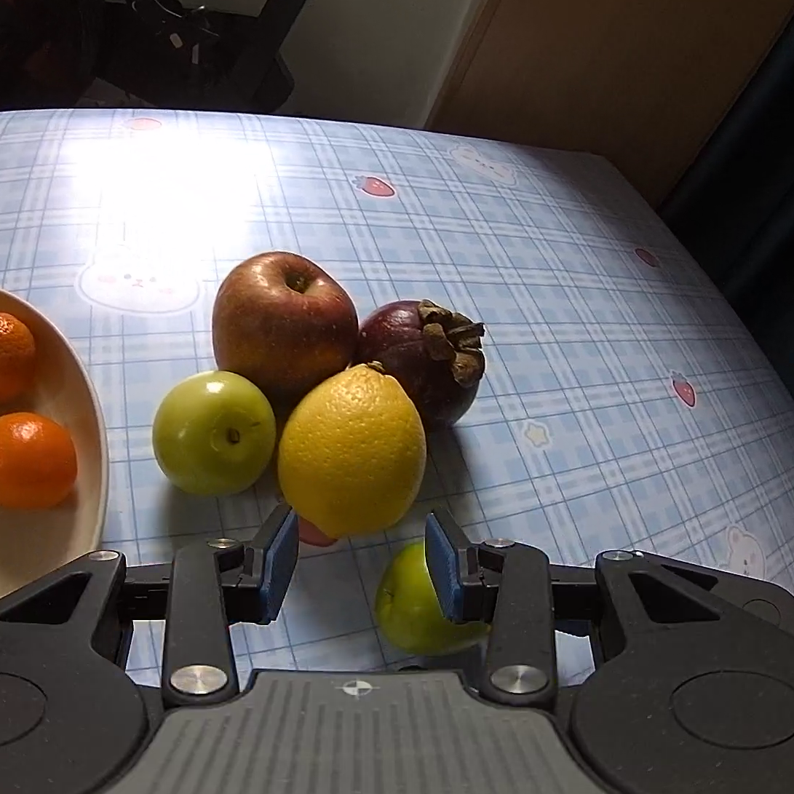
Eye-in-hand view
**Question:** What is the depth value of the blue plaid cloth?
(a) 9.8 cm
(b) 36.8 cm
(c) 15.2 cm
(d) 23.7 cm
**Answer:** b

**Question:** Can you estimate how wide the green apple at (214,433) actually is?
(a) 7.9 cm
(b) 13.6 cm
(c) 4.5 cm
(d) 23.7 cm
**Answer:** c

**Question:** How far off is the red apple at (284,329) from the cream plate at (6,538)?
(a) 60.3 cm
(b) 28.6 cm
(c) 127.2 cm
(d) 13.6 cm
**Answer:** d

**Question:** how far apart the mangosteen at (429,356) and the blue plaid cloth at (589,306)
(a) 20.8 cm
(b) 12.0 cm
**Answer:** a

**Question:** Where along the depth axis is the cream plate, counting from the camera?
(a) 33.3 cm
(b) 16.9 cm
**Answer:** b

